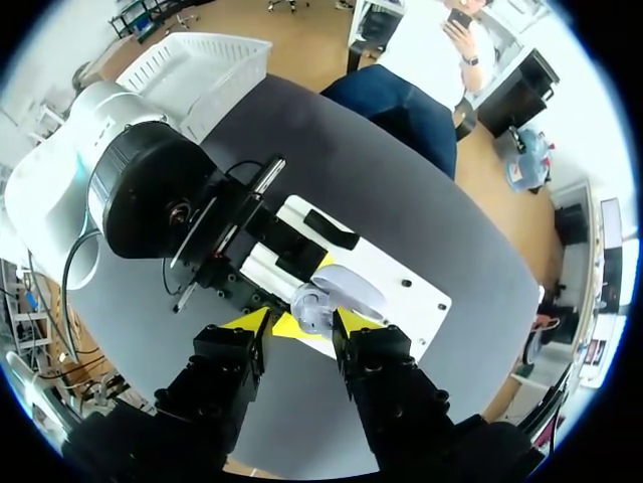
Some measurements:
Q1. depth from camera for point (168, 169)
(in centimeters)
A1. It's 8 cm away.

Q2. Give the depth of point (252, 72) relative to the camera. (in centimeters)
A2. 28 cm.

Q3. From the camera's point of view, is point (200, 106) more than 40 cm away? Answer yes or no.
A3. no

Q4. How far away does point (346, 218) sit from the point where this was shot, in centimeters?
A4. 29 cm.

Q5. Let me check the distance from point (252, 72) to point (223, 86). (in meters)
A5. Close to 0.07 m.

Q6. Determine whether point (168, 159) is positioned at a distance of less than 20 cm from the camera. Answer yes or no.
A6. yes

